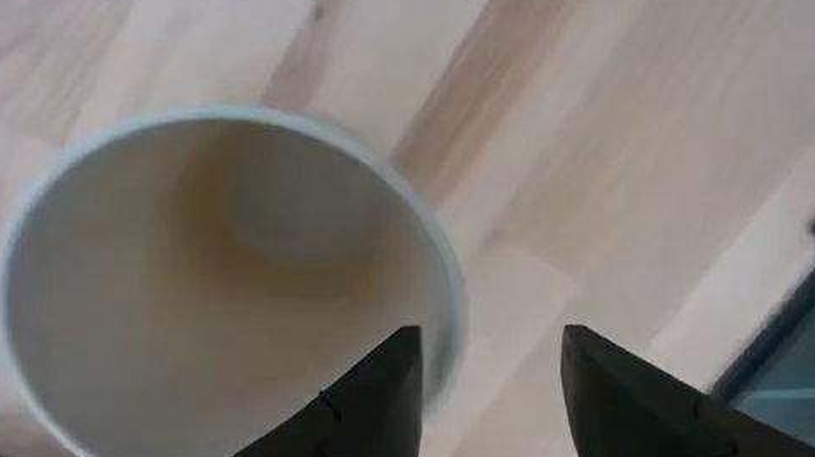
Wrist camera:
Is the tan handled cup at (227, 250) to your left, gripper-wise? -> Yes.
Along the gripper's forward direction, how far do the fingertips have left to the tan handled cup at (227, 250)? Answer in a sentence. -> Depth-wise, along the approach, the tan handled cup at (227, 250) lies in front of the fingers by 3.3 inches.
